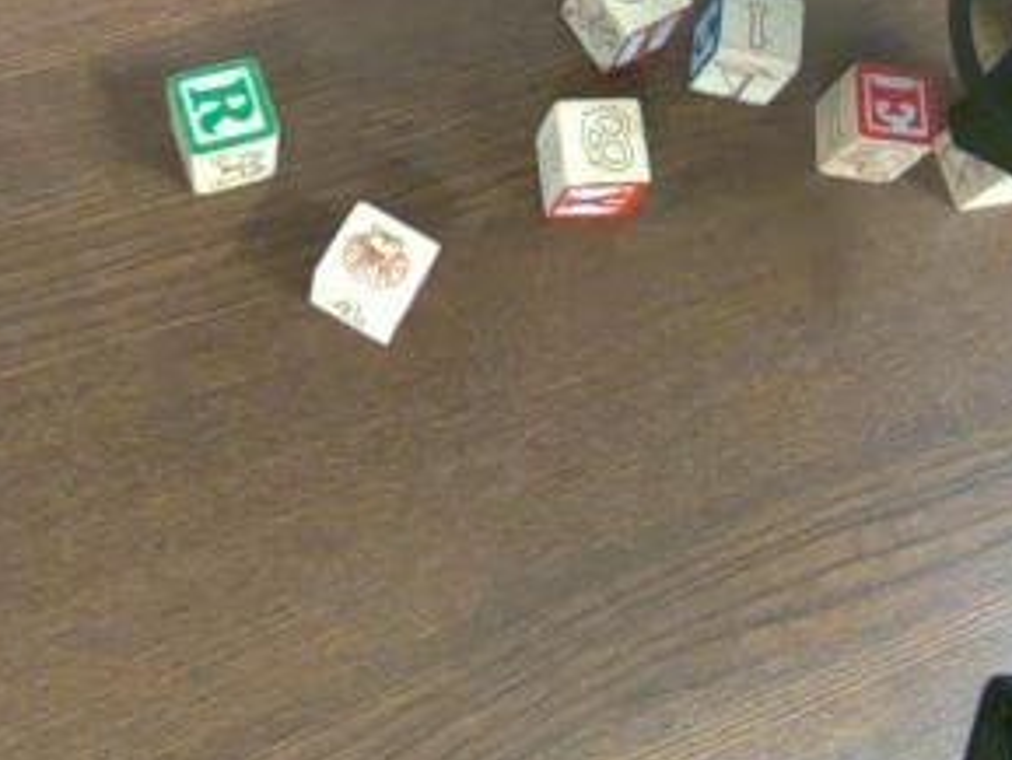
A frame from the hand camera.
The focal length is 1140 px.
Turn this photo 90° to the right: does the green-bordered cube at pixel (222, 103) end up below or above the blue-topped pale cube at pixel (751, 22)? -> above
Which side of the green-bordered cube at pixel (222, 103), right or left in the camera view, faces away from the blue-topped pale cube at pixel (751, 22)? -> left
